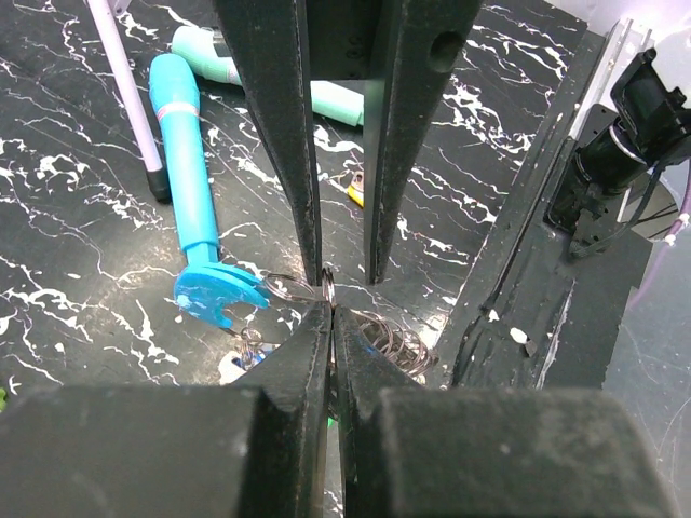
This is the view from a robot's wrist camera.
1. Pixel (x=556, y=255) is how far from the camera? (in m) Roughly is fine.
0.43 meters
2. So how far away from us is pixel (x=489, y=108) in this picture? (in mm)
493 millimeters
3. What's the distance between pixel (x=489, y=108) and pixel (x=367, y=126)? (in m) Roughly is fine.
0.42 meters
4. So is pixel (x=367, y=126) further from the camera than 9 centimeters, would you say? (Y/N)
Y
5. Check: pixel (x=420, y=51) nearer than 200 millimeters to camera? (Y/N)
Y
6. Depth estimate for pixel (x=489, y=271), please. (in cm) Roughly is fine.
41 centimeters
